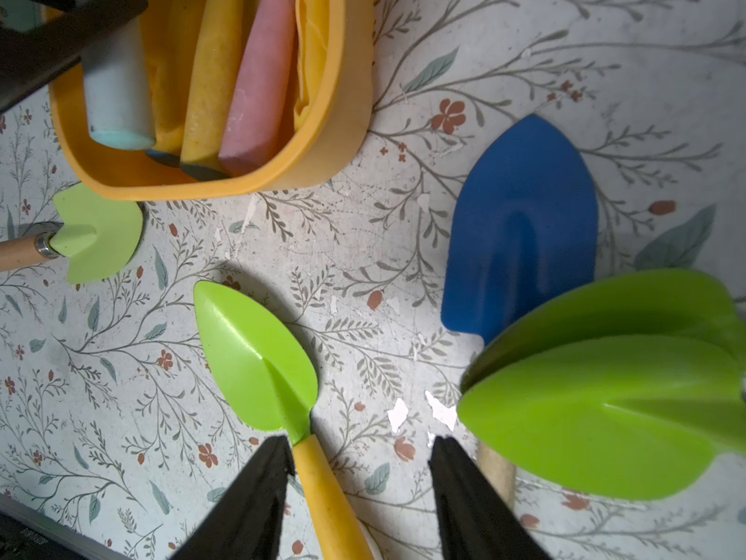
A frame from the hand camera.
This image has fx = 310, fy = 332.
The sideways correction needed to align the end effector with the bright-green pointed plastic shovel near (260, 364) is 0.069 m to the left.
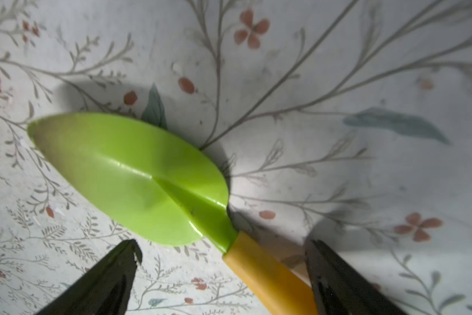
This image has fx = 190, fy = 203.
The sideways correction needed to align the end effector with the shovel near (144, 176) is 0.040 m to the left.
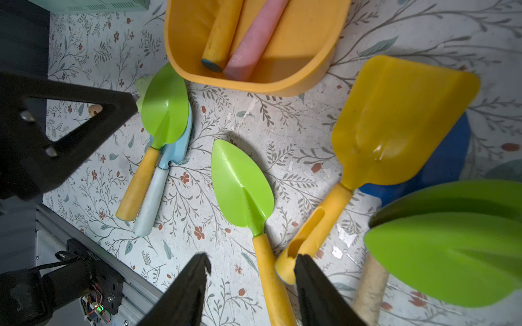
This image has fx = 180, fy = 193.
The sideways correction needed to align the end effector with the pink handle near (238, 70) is 0.016 m to the left.
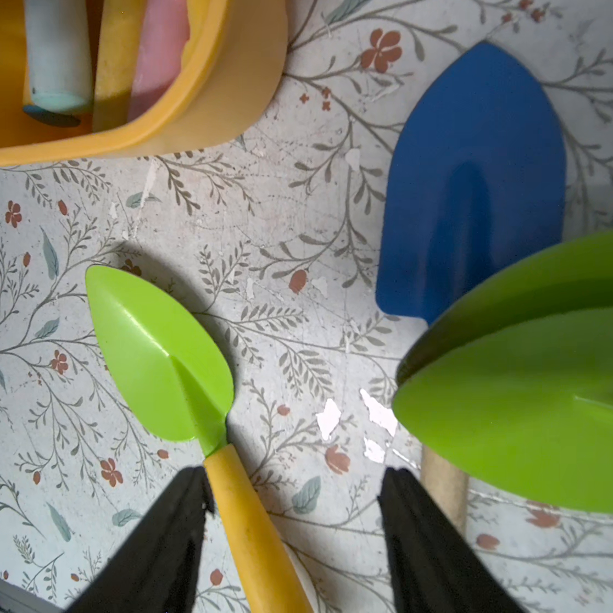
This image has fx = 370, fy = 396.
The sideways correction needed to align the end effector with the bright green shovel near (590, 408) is 0.099 m to the right.
